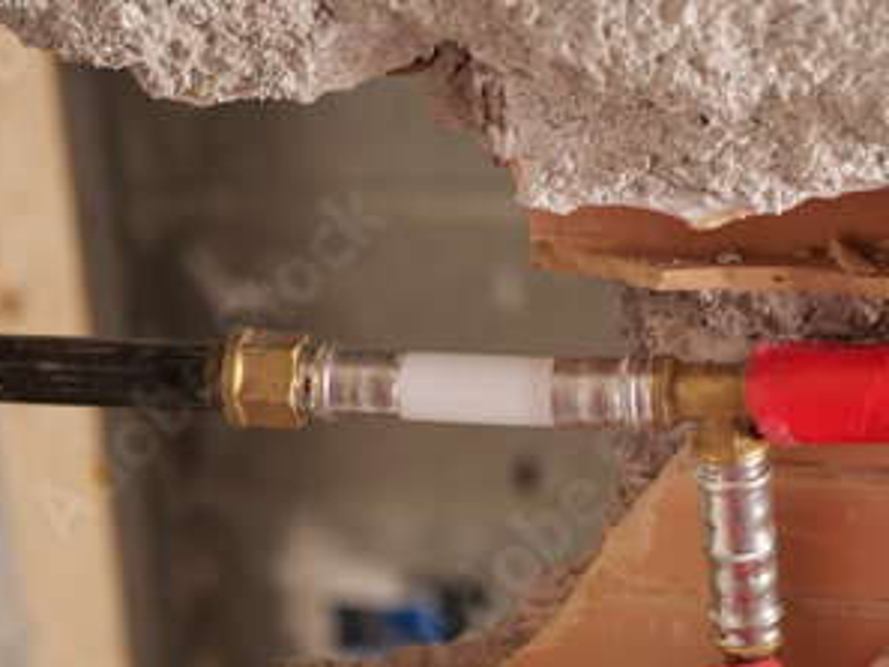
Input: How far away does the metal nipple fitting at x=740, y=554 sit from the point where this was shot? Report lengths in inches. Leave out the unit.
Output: 23.6
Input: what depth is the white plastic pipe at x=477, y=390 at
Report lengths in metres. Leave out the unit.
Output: 0.593
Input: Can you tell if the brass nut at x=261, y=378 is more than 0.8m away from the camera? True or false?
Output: False.
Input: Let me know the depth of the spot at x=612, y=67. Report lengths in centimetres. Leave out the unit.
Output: 52.2
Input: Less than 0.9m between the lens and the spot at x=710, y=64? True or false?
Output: True.
